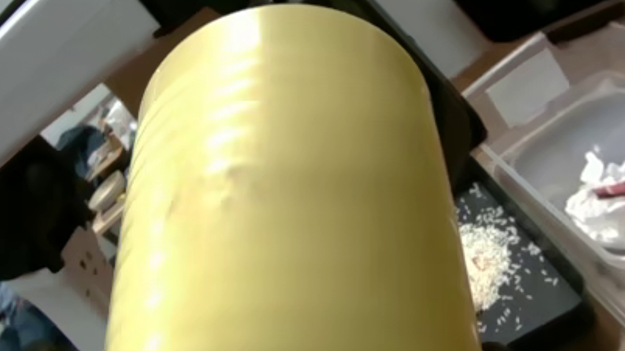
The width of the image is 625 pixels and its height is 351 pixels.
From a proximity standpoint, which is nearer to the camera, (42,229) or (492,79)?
(42,229)

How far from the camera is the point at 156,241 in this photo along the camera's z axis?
8.2 centimetres

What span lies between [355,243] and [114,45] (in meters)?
0.209

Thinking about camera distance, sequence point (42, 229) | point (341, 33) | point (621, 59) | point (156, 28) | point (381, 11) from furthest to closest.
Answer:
point (621, 59)
point (42, 229)
point (156, 28)
point (381, 11)
point (341, 33)

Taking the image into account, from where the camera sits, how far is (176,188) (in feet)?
0.282

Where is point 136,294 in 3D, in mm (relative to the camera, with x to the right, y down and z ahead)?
(-29, 19, 79)

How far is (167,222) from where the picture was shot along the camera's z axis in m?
0.083

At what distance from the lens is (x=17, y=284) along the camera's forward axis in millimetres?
346

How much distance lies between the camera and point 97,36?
0.243m

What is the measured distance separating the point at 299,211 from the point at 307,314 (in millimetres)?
17

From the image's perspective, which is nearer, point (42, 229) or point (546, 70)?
point (42, 229)

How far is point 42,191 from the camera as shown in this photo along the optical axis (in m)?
0.340

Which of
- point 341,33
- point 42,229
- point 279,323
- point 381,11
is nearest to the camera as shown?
point 279,323

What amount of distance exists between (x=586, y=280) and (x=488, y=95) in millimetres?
245

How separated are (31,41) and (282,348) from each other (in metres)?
0.246

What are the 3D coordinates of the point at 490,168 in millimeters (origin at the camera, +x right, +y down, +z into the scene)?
(220, -8, 650)

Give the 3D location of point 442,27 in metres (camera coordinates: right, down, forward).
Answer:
(0.046, -0.053, 0.184)

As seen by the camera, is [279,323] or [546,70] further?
[546,70]

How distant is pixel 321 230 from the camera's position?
0.264 ft

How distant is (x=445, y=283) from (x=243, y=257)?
35mm

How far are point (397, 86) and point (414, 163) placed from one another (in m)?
0.016

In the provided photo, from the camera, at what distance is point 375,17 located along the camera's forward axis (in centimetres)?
15.4

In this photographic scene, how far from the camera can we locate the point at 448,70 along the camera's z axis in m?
0.192
